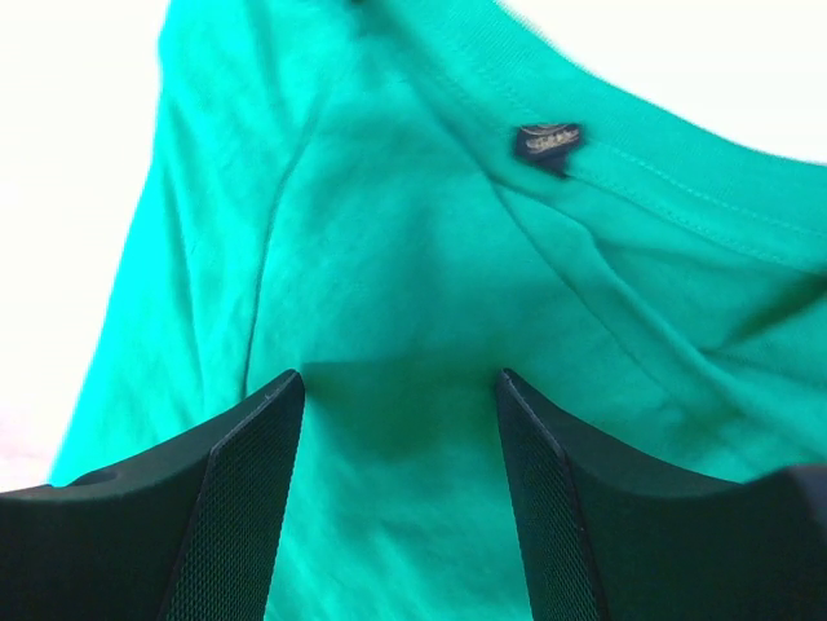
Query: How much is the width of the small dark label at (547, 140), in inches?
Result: 0.6
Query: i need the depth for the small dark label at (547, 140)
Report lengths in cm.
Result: 13.4
